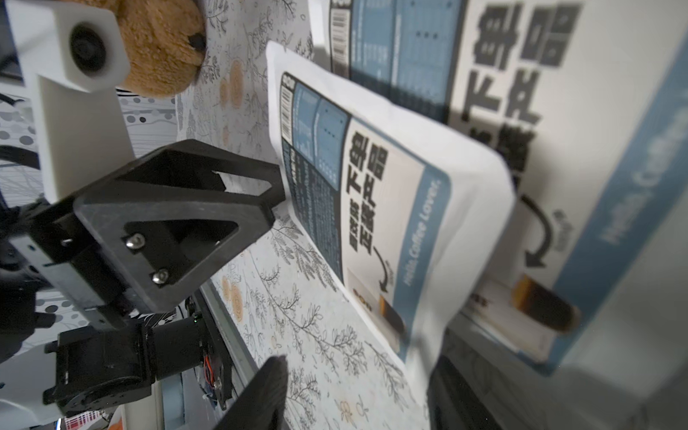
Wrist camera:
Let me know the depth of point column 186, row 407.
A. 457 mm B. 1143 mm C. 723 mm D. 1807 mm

C

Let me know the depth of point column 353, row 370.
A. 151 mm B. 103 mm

A

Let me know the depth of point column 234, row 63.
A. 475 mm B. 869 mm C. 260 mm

C

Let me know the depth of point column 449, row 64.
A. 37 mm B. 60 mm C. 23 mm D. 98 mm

B

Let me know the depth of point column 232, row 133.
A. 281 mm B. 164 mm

A

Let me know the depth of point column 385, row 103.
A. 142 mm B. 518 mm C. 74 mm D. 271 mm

C

